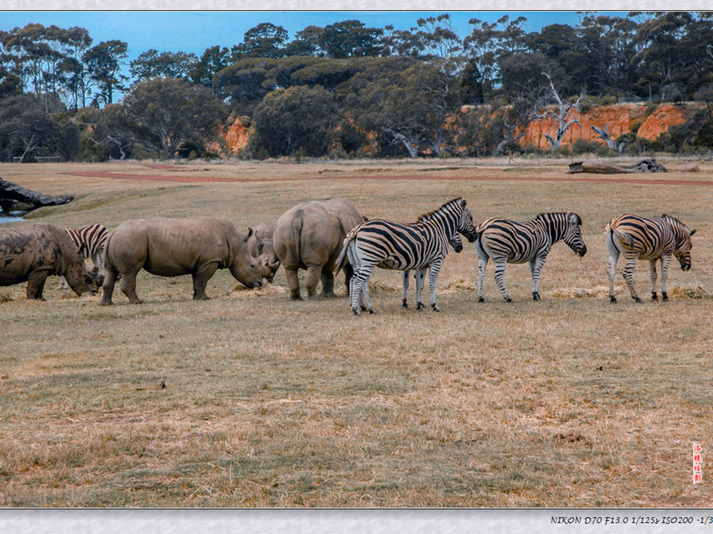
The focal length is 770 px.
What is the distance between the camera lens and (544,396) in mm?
8718

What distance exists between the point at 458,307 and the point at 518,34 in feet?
17.5

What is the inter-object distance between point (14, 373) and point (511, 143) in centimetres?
4916

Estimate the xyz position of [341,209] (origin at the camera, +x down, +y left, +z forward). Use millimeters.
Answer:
(-1185, 316, 15789)

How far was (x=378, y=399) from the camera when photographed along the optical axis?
8570 mm

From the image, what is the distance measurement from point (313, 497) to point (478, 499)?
1234mm

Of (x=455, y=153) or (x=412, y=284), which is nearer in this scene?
(x=412, y=284)

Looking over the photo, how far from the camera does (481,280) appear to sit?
49.9 feet

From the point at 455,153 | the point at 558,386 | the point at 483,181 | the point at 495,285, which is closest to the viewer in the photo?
the point at 558,386

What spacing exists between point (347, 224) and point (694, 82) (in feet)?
27.7

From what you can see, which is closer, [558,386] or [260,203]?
[558,386]

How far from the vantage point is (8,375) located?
9.40 m

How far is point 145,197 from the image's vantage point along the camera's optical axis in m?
34.0

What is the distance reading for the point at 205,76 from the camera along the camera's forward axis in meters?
18.9

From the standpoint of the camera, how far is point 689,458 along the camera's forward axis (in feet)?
21.3

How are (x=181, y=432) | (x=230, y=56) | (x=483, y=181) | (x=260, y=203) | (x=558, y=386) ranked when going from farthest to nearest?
(x=483, y=181)
(x=260, y=203)
(x=230, y=56)
(x=558, y=386)
(x=181, y=432)

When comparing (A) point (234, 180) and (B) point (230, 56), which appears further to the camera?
(A) point (234, 180)

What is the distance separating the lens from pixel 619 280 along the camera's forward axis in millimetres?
17919

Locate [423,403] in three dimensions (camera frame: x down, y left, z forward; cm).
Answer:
(150, -74, 844)

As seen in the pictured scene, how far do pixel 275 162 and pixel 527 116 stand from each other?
22701 mm

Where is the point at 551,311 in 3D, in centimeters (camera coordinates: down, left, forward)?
(80, -350, 1380)

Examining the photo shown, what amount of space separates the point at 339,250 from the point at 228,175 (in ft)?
84.7

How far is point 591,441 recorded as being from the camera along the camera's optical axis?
7015 millimetres
